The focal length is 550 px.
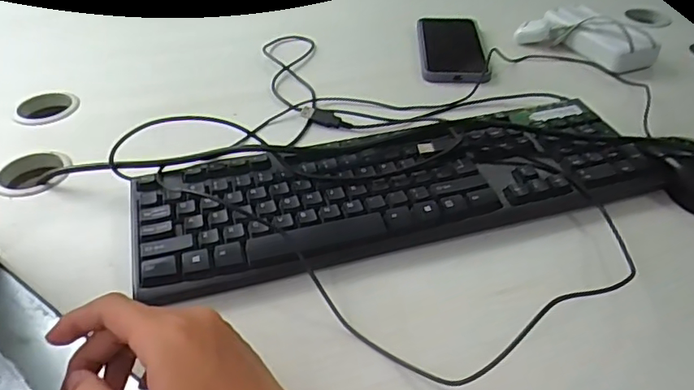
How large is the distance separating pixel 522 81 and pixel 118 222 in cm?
45.4

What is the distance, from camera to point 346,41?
718mm

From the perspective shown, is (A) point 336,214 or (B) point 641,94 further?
(B) point 641,94

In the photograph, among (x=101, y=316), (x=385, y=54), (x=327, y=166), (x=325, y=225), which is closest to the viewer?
(x=101, y=316)

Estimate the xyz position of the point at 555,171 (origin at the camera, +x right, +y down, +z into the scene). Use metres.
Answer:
(0.181, -0.021, 0.477)

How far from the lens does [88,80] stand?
25.27 inches

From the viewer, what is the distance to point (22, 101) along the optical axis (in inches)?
23.61

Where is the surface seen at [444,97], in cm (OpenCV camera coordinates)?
(10.9, -10.9, 61.0)

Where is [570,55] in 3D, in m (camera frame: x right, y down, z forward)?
(0.282, -0.176, 0.695)

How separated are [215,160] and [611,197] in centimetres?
34.4

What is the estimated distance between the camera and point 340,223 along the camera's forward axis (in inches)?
16.89

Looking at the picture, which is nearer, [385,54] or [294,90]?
[294,90]

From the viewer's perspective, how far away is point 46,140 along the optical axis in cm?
56.3

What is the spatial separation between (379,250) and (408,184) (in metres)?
0.071

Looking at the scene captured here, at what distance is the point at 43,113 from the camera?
59.7cm

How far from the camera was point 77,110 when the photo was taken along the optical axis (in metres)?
0.603

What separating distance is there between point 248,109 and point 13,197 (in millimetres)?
239

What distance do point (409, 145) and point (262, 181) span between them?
13.5 centimetres

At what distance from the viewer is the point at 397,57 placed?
689 mm

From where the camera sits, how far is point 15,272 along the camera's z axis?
1.379 ft

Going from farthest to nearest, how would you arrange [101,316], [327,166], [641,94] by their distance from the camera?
[641,94], [327,166], [101,316]

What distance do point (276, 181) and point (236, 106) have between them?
0.177m

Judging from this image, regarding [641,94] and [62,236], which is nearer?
[62,236]
